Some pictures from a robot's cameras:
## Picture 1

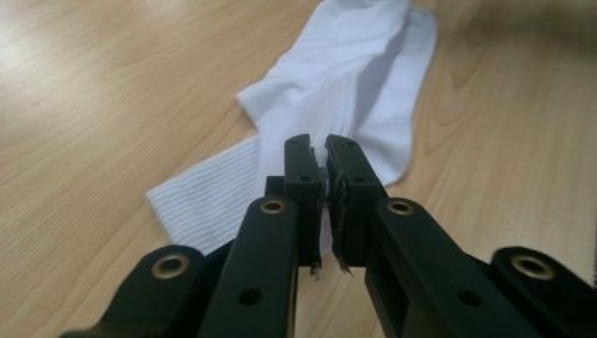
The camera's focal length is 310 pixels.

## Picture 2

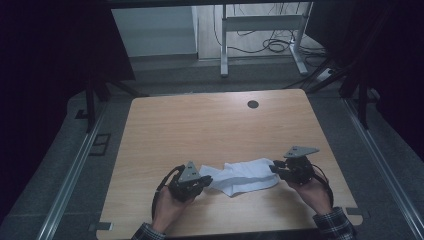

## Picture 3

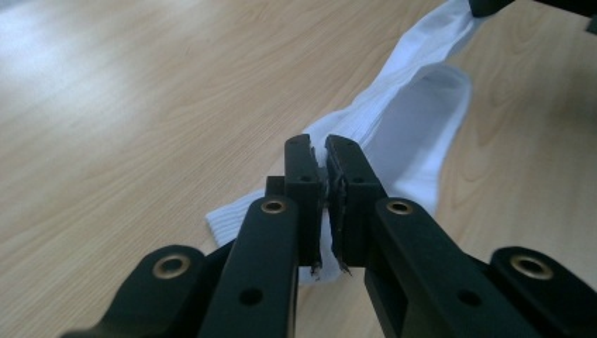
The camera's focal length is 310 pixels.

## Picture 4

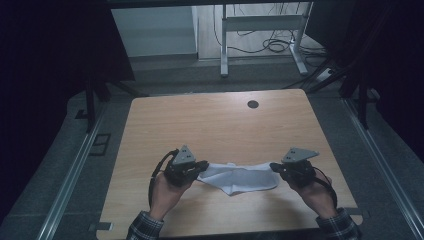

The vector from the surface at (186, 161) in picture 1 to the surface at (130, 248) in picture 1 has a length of 5.9 cm.
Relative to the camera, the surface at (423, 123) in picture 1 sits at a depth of 21.1 cm.
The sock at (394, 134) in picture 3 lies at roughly 25.4 cm from the camera.
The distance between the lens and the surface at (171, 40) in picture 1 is 25.6 cm.
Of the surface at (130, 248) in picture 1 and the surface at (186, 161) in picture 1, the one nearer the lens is the surface at (130, 248) in picture 1.
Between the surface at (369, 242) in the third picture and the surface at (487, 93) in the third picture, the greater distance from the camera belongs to the surface at (487, 93) in the third picture.
